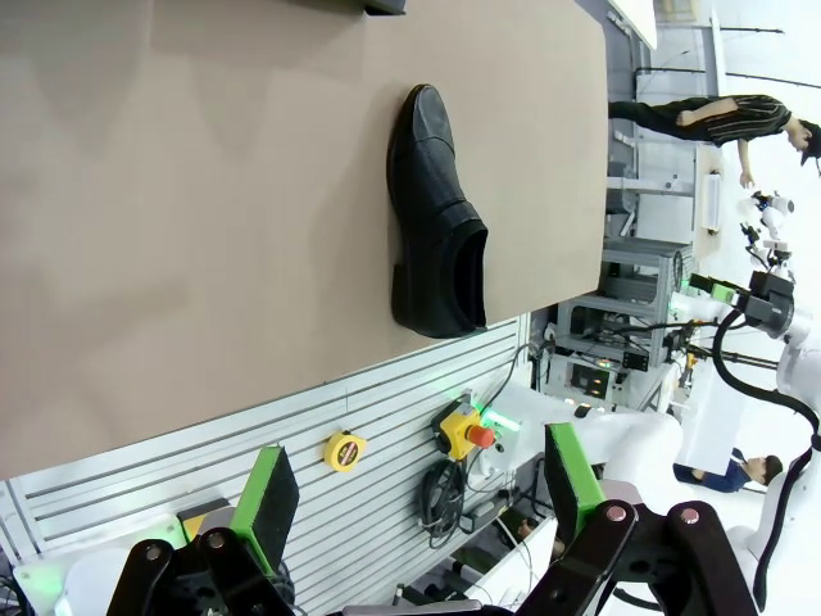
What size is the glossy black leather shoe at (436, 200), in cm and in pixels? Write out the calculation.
True size: about 27.1 cm
Edges: (433, 87), (441, 337)
Size in pixels = sqrt((441 - 433)^2 + (337 - 87)^2) = 250 px
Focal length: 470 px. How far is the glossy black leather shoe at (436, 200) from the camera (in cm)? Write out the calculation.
Depth = focal length * true size / size in pixels = 470 * 27.1 / 250 = 50.9 cm
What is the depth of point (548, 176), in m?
0.73
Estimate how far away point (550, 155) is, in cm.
73.1
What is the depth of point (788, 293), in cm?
56.0
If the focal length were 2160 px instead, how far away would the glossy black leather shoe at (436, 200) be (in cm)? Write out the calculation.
Depth = focal length * true size / size in pixels = 2160 * 27.1 / 250 = 234.1 cm
